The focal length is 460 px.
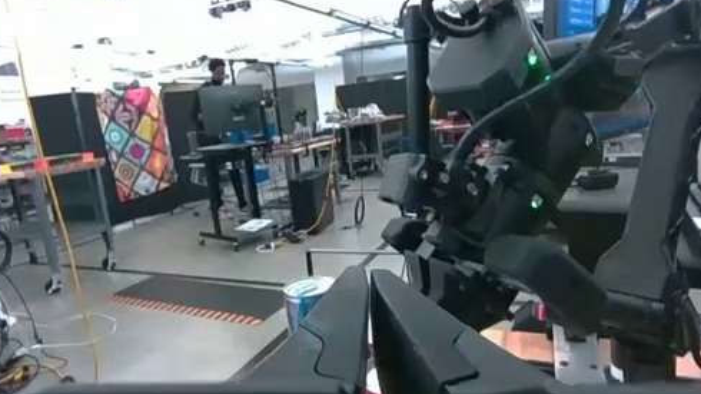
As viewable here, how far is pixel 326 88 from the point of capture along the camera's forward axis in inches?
241.11

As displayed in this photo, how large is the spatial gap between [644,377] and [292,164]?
4522 mm

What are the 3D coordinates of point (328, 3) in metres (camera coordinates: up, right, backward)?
(2.276, -0.268, -5.495)

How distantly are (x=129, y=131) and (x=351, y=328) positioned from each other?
20.091 ft

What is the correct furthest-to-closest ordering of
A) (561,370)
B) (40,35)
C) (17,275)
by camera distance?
(40,35) > (17,275) > (561,370)

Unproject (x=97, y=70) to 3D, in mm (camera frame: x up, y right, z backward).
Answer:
(1504, -3018, -5383)

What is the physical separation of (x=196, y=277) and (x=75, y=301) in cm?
87.8

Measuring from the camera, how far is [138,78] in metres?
5.76

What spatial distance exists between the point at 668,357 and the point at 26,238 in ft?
15.46

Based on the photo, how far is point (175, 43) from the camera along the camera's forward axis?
581.9cm

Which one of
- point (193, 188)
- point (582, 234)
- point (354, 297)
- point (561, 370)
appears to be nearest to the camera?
point (354, 297)

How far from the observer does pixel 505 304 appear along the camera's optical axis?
0.29 m

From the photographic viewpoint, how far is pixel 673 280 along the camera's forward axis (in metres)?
0.44

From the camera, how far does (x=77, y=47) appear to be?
16.956ft

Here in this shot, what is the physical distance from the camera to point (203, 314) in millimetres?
2902

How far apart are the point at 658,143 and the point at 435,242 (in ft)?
1.01

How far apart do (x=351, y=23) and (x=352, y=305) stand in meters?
6.18

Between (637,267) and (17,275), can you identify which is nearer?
(637,267)

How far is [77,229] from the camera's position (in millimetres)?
4126

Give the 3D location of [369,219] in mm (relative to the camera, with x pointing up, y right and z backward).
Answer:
(-237, 191, -4774)

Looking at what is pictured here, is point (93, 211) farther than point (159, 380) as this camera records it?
Yes

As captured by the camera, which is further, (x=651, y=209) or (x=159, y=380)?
(x=159, y=380)

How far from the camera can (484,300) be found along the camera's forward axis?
0.950 feet
